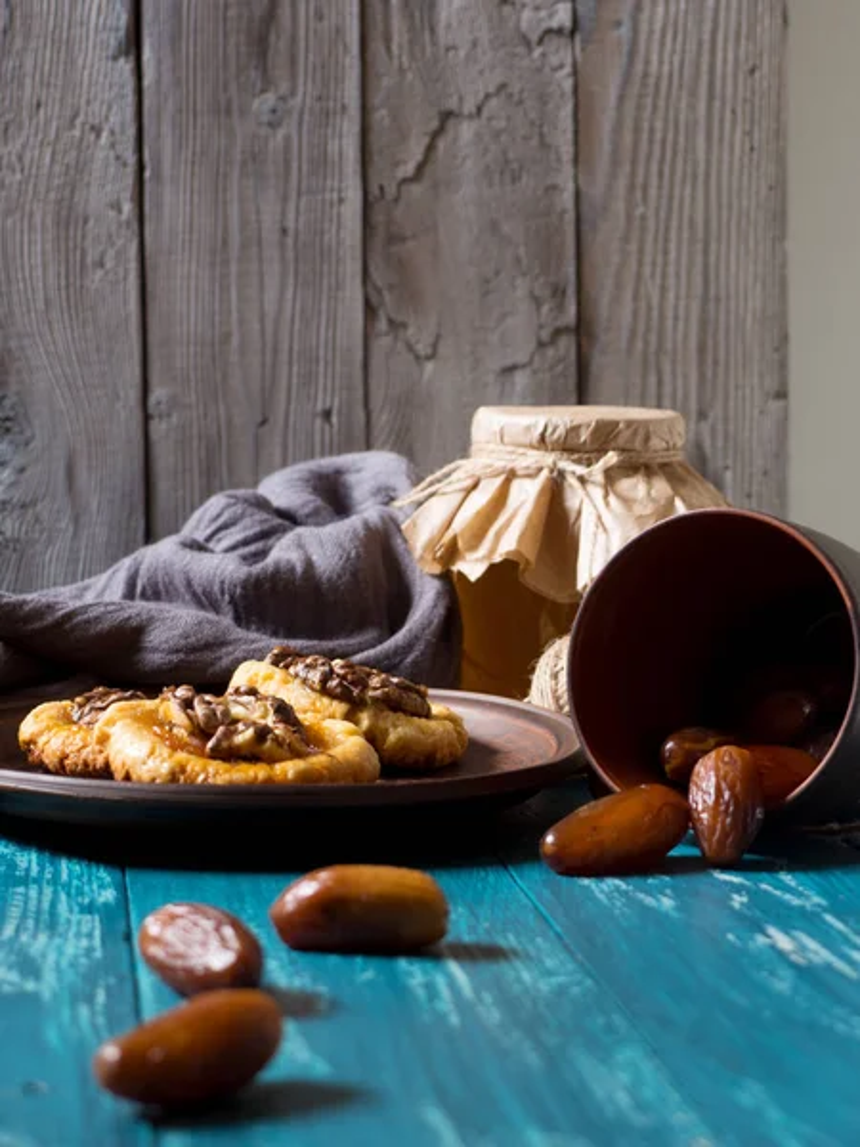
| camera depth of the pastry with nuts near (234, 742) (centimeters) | 70.2 |
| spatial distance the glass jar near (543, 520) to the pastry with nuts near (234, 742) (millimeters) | 205 |
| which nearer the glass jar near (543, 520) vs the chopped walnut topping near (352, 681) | chopped walnut topping |
